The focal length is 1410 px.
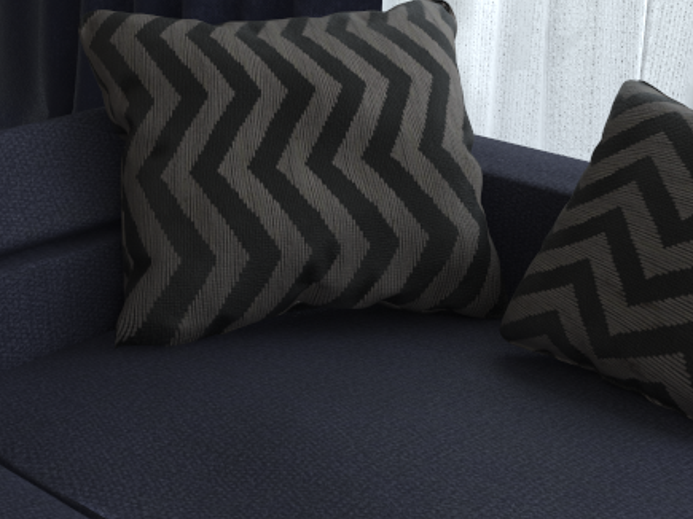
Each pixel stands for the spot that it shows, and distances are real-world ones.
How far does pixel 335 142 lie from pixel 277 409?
0.43m

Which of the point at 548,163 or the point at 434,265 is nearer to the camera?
the point at 434,265

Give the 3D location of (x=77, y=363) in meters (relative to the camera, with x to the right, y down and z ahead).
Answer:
(-0.37, 0.14, 1.92)

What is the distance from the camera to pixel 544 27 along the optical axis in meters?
2.83

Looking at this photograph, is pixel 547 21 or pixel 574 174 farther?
pixel 547 21

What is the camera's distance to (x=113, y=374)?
187cm

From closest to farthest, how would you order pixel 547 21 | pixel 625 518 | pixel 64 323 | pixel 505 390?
pixel 625 518 → pixel 505 390 → pixel 64 323 → pixel 547 21

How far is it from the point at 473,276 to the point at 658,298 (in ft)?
1.10

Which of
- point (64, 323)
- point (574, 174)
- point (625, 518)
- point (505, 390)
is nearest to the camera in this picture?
point (625, 518)

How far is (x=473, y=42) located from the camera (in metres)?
2.93

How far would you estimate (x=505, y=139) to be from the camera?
291cm

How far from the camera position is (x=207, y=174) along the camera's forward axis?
6.38 feet

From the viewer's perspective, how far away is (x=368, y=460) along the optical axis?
1.63 meters

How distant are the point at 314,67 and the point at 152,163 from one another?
10.7 inches

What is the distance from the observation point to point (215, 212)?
1.93 meters

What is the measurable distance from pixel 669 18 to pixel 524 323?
95 centimetres

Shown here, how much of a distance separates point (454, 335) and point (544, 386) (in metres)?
0.21

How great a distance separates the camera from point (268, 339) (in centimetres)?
199

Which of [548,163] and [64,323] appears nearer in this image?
[64,323]

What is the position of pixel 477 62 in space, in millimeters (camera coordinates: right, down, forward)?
(267, -407, 2950)

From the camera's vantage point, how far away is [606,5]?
272 cm

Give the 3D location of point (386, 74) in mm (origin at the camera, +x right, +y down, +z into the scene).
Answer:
(56, -267, 2044)

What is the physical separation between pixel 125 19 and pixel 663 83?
1.12m
